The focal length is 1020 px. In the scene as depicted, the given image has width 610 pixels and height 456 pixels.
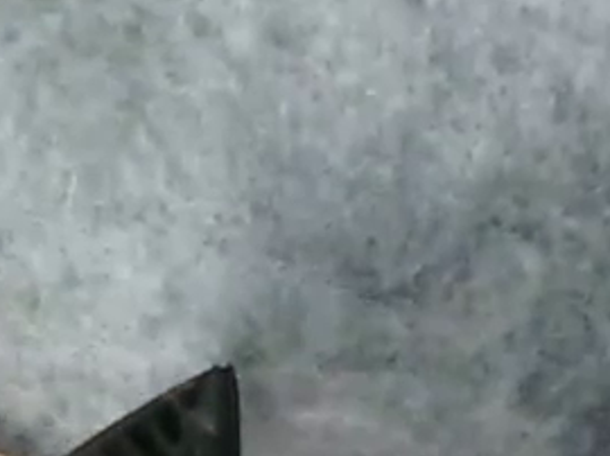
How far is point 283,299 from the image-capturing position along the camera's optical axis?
0.126 meters

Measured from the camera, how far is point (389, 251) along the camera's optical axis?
0.124 meters

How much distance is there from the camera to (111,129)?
0.123m

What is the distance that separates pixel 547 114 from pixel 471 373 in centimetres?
3.3

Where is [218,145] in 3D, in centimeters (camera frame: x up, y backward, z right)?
(1.0, -12.3, -1.1)

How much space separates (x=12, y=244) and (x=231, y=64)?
0.035 m

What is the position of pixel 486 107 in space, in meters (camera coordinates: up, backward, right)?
(0.015, -0.122, 0.022)

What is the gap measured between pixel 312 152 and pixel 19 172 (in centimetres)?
3.6

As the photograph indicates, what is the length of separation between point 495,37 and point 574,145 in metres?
0.016

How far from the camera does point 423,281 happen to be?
0.125 meters

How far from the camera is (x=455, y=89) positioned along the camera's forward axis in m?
0.122

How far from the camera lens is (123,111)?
0.403ft

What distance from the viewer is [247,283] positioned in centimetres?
12.6

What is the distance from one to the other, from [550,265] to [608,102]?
0.021 meters

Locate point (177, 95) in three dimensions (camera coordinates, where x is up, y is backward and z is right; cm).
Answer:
(1.6, -12.3, -1.5)

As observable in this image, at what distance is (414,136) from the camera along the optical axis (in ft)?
0.403

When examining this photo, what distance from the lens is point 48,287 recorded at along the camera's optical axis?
126mm

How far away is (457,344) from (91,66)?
0.056m
